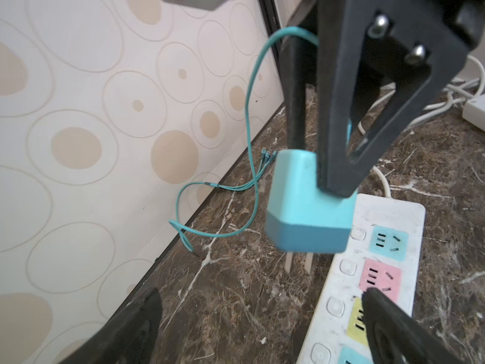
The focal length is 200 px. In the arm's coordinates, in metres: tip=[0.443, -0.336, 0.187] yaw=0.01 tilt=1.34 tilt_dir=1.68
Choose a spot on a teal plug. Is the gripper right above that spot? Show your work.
Teal plug: pixel (307, 214)
Spot straight below the gripper: below the picture
Gap right in the picture ≈ 0.031 m
Gap up in the picture ≈ 0.025 m
Picture right, in the arm's axes = (cos(yaw), sin(yaw)) = (cos(0.01), sin(0.01)) = (1.000, 0.010)
Picture up, in the arm's axes = (-sin(yaw), cos(yaw)) = (-0.010, 1.000)
Move = gap right × picture right + gap up × picture up = 0.031 × (1.000, 0.010) + 0.025 × (-0.010, 1.000) = (0.031, 0.025) m
Target = tip + move = (0.443, -0.336) + (0.031, 0.025) = (0.474, -0.311) m
Distance to move = √(0.031² + 0.025²) = 0.040 m
Lined up (within 0.02 m)? 0.040 ≥ 0.02, so no
